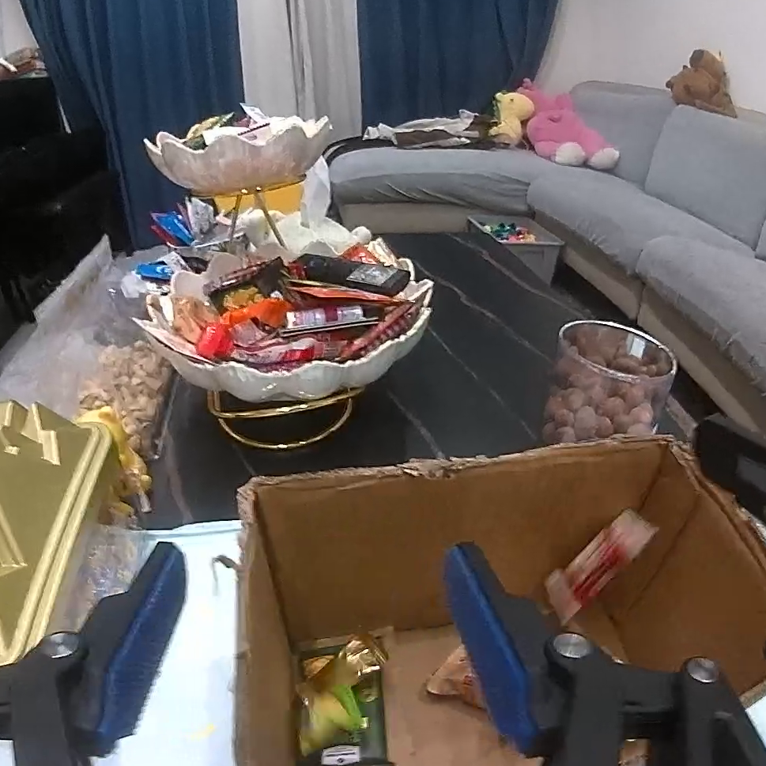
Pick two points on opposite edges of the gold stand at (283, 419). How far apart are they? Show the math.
Actual span ≈ 13.4 cm
Opposite edges: (218, 421), (350, 418)
Span in pixels = √((350 − 218)² + (421 − 418)²) = 132 px
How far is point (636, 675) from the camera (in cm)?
6.7
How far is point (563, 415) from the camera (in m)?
0.332
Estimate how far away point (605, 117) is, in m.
1.676
